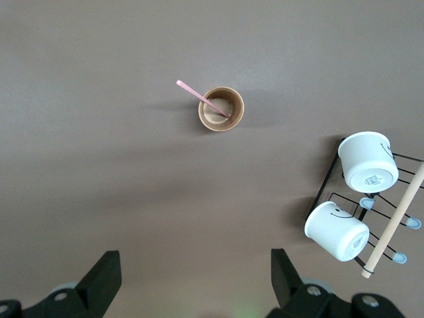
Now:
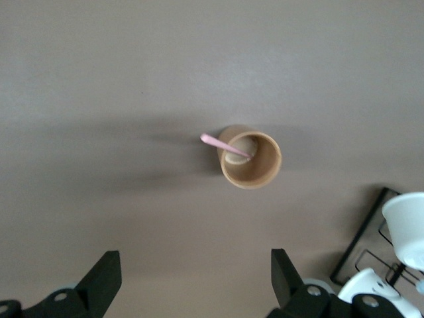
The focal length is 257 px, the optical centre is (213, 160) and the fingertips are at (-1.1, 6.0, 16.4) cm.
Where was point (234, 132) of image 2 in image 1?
[209, 91]
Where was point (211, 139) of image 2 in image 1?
[184, 84]
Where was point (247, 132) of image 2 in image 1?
[217, 87]
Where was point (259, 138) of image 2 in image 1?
[229, 94]
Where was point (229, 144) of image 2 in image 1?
[204, 97]
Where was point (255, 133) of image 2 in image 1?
[223, 87]
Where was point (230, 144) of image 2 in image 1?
[205, 96]
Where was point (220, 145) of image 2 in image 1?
[195, 94]
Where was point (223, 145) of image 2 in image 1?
[199, 96]
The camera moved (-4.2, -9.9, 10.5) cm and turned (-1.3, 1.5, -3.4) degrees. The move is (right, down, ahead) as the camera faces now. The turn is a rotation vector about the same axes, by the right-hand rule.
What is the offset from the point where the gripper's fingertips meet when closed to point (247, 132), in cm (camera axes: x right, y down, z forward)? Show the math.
Match in image 1: (217, 87)
Lens distortion: small
With the camera's turn undone = (217, 87) rotated by (1.3, -1.5, 3.4) degrees = (215, 81)
Shift in y = 81 - 132 = -51 px
Pixels from centre = 81 - 160 = -79 px
Depth = (focal length · move down - pixels from centre · move ahead) / shift = (257 · (-9.9) - (-79) · 10.5) / (-51) = (-2544.3 - (-829.5)) / (-51) = -1714.8 / (-51) = 33.6 cm
Right of the camera = (x - centre x) · depth / focal length = (247 - 213) · 33.6 / 257 = 4.4 cm
Down from the camera = (y - centre y) · depth / focal length = (132 - 160) · 33.6 / 257 = -3.7 cm
Offset = (right, down, depth) - fingertips = (4.4, -3.7, 33.6) - (-1.1, 6.0, 16.4) = (5.5, -9.7, 17.2) cm
Between the fingers? no
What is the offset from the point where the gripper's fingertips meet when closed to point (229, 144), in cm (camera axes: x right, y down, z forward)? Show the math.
Match in image 1: (204, 97)
Lens distortion: small
With the camera's turn undone = (204, 97) rotated by (1.3, -1.5, 3.4) degrees = (201, 90)
Shift in y = 90 - 144 = -54 px
Pixels from centre = 90 - 160 = -70 px
Depth = (focal length · move down - pixels from centre · move ahead) / shift = (257 · (-9.9) - (-70) · 10.5) / (-54) = (-2544.3 - (-735)) / (-54) = -1809.3 / (-54) = 33.5 cm
Right of the camera = (x - centre x) · depth / focal length = (229 - 213) · 33.5 / 257 = 2.1 cm
Down from the camera = (y - centre y) · depth / focal length = (144 - 160) · 33.5 / 257 = -2.1 cm
Offset = (right, down, depth) - fingertips = (2.1, -2.1, 33.5) - (-1.1, 6.0, 16.4) = (3.2, -8.1, 17.1) cm
Between the fingers? no
